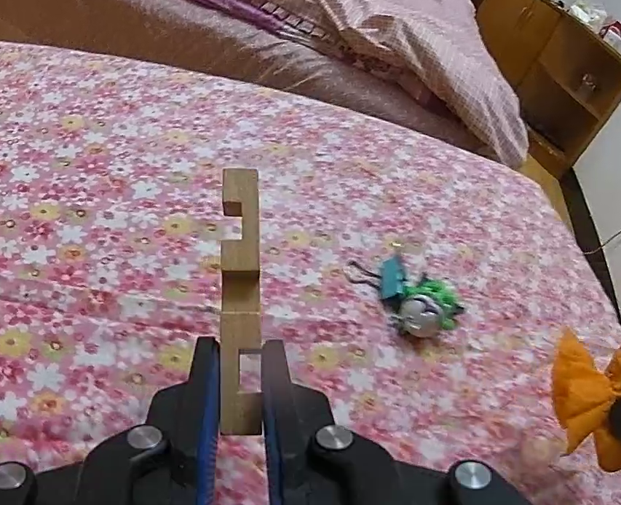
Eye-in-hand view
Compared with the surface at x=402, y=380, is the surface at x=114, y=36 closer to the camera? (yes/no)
No

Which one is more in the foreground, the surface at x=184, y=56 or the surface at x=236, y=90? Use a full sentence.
For the surface at x=184, y=56 versus the surface at x=236, y=90, closer to the camera is the surface at x=236, y=90.

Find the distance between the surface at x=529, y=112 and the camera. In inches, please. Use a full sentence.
Seen from the camera, the surface at x=529, y=112 lies at a depth of 96.2 in.

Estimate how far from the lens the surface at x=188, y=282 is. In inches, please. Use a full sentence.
The distance between the camera and the surface at x=188, y=282 comes out to 7.1 in.

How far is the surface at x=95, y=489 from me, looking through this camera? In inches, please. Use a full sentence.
In this image, the depth of the surface at x=95, y=489 is roughly 2.3 in.

